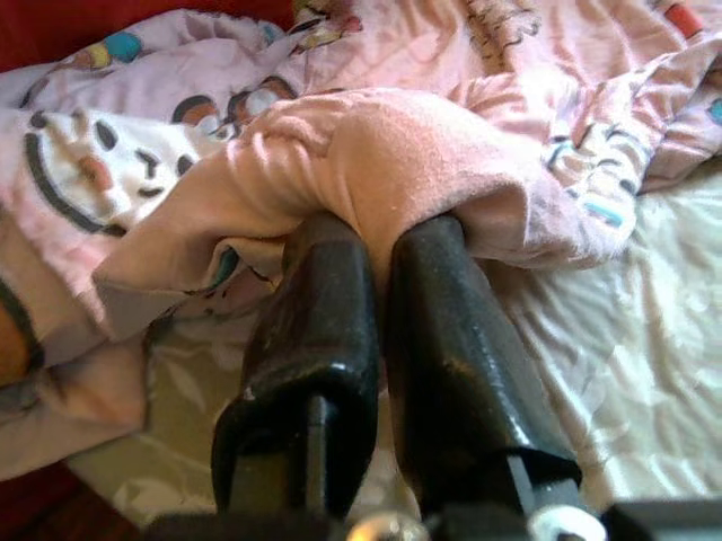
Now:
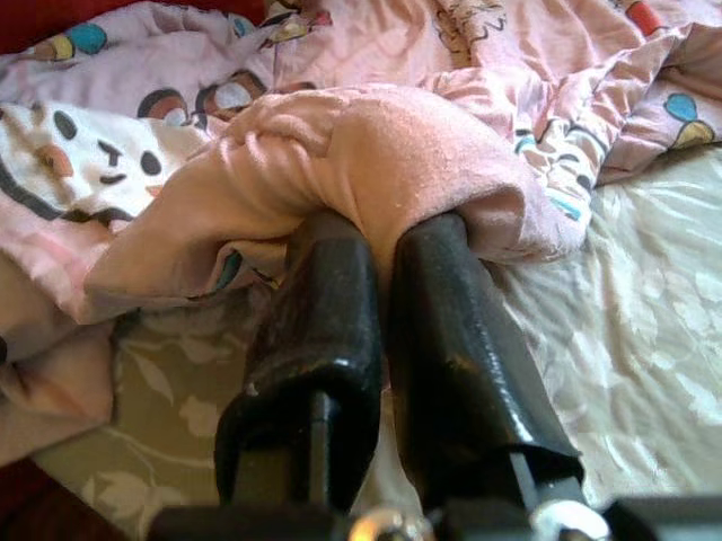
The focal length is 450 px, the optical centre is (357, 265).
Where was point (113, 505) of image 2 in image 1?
[144, 511]
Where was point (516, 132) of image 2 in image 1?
[554, 138]
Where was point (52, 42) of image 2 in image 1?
[89, 50]
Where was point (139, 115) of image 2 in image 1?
[173, 121]
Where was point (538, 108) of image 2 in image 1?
[575, 114]
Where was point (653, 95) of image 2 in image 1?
[696, 100]
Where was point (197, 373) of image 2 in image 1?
[229, 381]
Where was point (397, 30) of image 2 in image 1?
[428, 36]
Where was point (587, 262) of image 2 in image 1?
[626, 273]
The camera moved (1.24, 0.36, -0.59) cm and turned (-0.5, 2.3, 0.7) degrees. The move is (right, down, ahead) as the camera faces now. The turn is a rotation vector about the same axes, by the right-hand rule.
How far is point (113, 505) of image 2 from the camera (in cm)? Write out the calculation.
Same point in image 1: (144, 511)
Lens distortion: small
Corrected for the turn = (144, 511) rotated by (0.5, -2.3, -0.7) degrees = (126, 514)
Parallax in x = 126 - 113 = 13 px
Pixels from centre = 126 - 357 = -231 px
Depth = (focal length * move right - pixels from centre * move ahead) / parallax = (450 * 1.24 - (-231) * (-0.59)) / 13 = (558 - 136.29) / 13 = 421.71 / 13 = 32.4 cm
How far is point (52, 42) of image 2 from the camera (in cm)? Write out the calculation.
Same point in image 1: (89, 50)
Lens distortion: small
Corrected for the turn = (89, 50) rotated by (0.5, -2.3, -0.7) degrees = (60, 43)
Parallax in x = 60 - 52 = 8 px, too small to triangulate
Depth: about 43.5 cm
